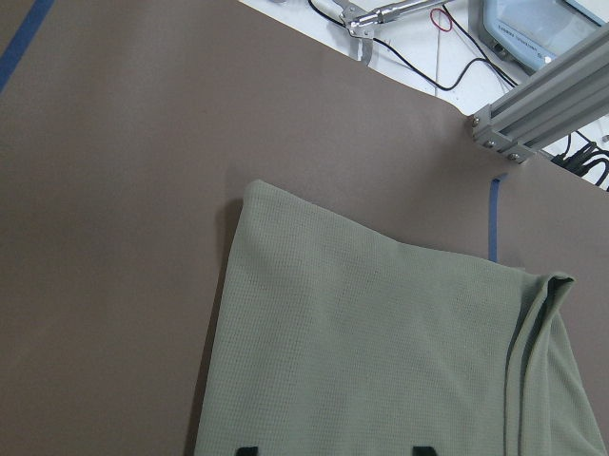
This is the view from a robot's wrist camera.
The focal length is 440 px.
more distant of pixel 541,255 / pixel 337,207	Pixel 541,255.
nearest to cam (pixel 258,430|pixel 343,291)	Pixel 258,430.
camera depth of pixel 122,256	26.4 cm.
